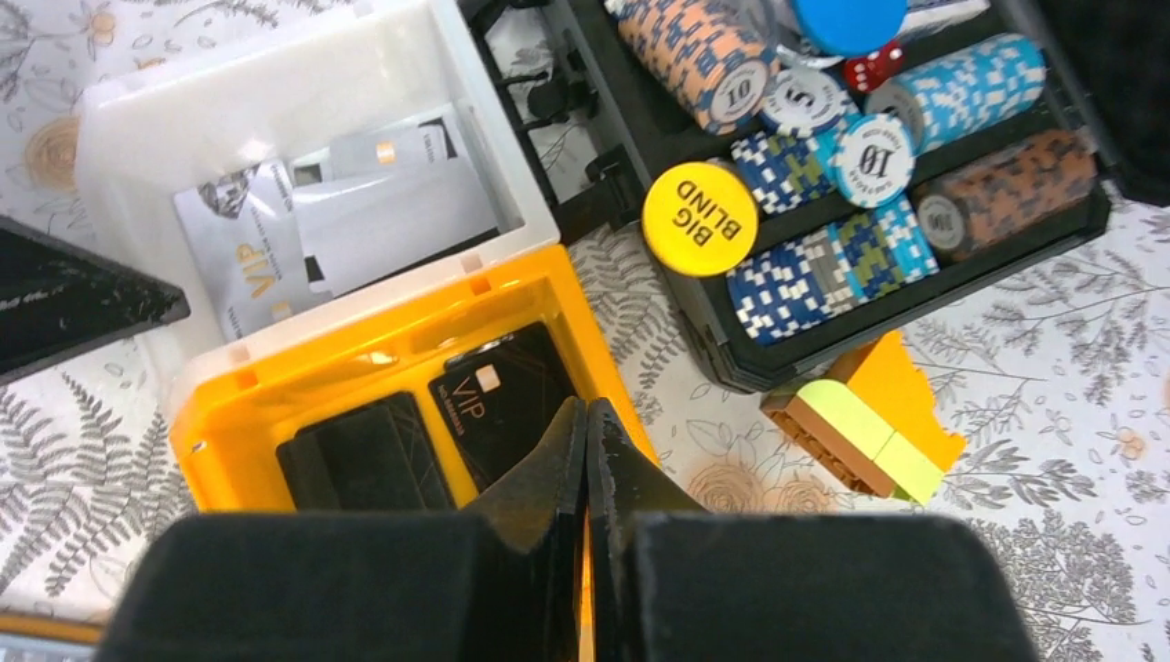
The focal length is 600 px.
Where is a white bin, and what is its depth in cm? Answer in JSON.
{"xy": [246, 104], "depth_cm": 25.5}
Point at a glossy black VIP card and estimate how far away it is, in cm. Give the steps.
Location: (359, 462)
Edge pixels: (294, 499), (432, 447)
Size in pixels = √((432 - 294)² + (499 - 447)²) = 147 px
Actual size ≈ 6.6 cm
Depth = focal length × actual size / size in pixels = 600 × 6.6 / 147 = 26.9 cm
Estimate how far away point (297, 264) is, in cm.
28.5
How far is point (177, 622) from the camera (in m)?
0.030
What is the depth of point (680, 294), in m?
0.274
